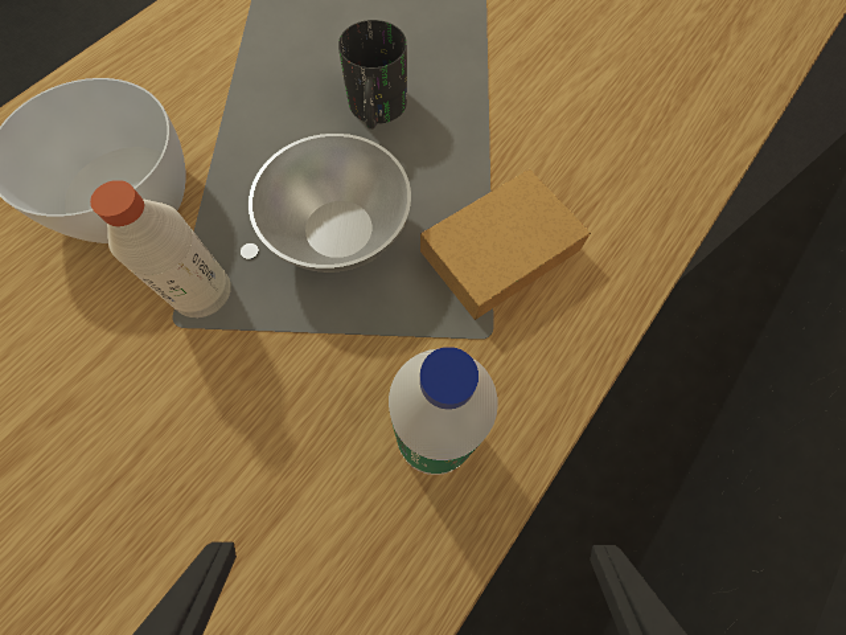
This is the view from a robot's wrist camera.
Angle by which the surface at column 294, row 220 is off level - 43°
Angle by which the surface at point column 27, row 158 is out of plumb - 11°
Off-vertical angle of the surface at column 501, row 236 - 90°
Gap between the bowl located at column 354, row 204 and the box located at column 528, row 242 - 20mm
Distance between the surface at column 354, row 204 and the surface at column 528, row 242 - 183mm
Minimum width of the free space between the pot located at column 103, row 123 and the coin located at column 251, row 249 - 77mm
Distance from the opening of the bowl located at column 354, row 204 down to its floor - 54mm
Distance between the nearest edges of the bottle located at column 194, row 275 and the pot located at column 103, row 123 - 38mm
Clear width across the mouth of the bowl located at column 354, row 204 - 142mm
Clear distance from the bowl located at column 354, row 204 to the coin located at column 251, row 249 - 37mm
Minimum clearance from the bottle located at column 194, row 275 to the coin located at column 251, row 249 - 23mm
